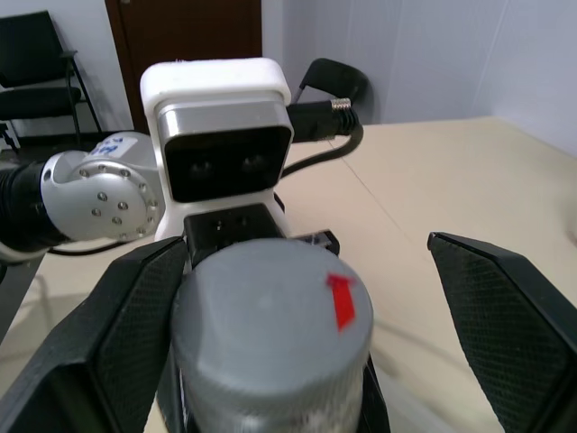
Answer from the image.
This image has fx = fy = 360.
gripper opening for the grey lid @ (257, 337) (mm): 44
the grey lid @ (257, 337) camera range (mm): 71
